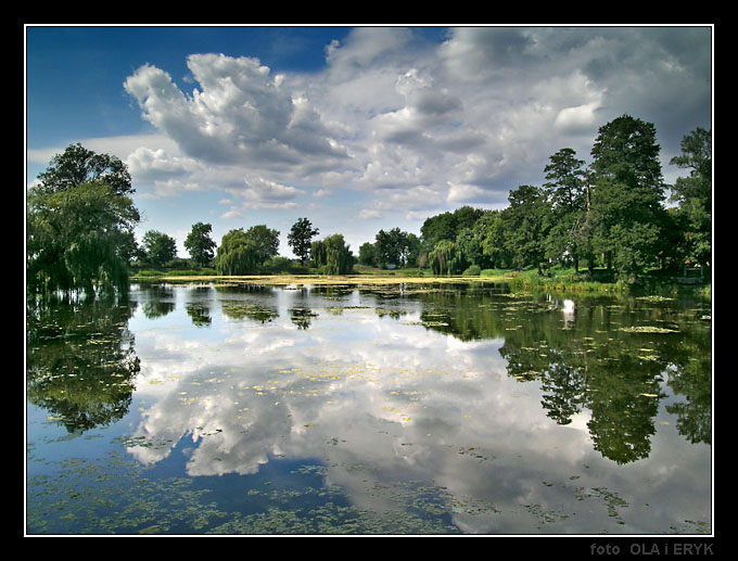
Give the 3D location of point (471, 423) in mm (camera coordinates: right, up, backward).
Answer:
(1457, -2035, -6336)

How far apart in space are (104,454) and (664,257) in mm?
34121

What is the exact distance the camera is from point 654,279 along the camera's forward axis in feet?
96.7

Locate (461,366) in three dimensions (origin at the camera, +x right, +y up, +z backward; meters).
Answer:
(2.03, -1.88, -9.77)

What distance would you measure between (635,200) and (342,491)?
3022 centimetres

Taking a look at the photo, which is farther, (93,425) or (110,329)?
(110,329)

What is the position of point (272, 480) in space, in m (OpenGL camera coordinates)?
(-1.02, -2.11, -4.72)

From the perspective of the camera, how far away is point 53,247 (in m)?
22.0

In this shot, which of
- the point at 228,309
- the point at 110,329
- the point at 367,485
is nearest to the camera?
the point at 367,485

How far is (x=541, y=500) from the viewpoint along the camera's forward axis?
14.3 feet

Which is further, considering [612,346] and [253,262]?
[253,262]

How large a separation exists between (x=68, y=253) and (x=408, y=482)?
22766mm

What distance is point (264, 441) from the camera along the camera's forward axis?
5688 millimetres

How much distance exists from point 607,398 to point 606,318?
1076cm

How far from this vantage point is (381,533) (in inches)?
152

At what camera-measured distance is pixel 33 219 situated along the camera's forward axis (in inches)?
853

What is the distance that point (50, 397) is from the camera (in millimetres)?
7602

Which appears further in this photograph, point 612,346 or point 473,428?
point 612,346

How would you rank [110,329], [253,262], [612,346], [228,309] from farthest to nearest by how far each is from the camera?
[253,262]
[228,309]
[110,329]
[612,346]

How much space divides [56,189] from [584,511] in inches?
1648

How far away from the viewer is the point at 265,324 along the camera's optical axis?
15.9m

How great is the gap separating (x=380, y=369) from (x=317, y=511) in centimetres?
541

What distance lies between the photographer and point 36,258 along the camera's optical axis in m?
21.5
